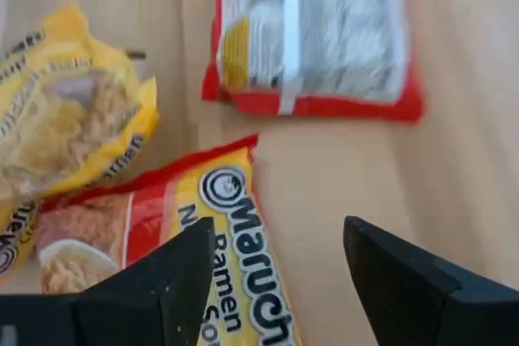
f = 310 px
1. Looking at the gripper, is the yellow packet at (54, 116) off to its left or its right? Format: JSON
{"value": "left"}
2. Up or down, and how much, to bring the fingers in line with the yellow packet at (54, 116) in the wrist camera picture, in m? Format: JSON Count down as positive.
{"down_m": -0.030}
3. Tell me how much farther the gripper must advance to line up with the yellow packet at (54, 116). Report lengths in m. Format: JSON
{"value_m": 0.051}
